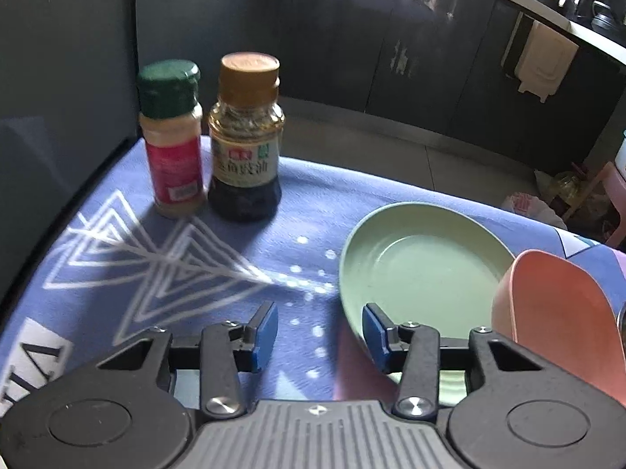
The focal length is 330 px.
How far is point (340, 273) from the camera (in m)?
0.18
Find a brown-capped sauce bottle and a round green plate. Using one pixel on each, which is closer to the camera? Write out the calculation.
Brown-capped sauce bottle: pixel (246, 141), depth ≈ 17.7 cm
Round green plate: pixel (424, 269), depth ≈ 21.2 cm
Comparison: 17.7 < 21.2
Closer to the camera: brown-capped sauce bottle
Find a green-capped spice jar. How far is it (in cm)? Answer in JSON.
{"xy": [171, 141], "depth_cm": 17.0}
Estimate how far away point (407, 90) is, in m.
1.15
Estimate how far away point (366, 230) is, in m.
0.21
